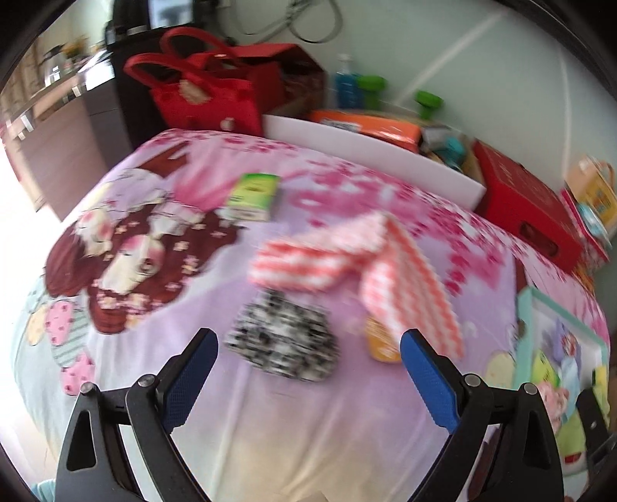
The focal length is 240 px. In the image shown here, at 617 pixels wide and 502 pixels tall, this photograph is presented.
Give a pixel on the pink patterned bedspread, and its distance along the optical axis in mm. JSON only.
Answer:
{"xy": [308, 416], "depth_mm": 151}

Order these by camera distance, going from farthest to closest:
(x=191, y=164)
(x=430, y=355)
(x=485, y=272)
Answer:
1. (x=191, y=164)
2. (x=485, y=272)
3. (x=430, y=355)

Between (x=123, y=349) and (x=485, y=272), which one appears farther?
(x=485, y=272)

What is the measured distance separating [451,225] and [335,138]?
0.231m

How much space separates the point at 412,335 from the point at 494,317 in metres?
0.198

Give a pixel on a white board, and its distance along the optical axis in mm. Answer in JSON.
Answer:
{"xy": [385, 154], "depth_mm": 337}

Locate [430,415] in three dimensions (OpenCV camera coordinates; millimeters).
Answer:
(102, 125, 149)

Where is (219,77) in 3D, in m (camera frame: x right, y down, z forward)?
(-0.163, -0.352, 0.316)

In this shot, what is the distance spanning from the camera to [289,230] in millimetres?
252

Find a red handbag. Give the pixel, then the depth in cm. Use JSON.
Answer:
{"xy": [201, 92], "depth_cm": 33.5}

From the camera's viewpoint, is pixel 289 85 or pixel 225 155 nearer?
pixel 225 155

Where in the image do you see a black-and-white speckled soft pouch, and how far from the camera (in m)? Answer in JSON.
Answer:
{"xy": [283, 341], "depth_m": 0.146}

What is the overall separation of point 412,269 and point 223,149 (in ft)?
1.131

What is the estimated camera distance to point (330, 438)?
141 mm

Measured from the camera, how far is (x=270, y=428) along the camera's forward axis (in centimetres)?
14.3

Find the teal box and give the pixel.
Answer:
(558, 347)

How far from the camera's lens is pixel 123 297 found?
0.622 ft

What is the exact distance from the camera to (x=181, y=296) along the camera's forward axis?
19.8 cm

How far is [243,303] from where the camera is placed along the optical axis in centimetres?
20.0

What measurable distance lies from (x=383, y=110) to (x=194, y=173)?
0.518 metres

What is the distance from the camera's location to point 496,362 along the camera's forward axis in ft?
0.573

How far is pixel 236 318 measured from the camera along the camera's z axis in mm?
191

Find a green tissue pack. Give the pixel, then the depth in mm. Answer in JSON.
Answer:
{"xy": [253, 195], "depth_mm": 253}
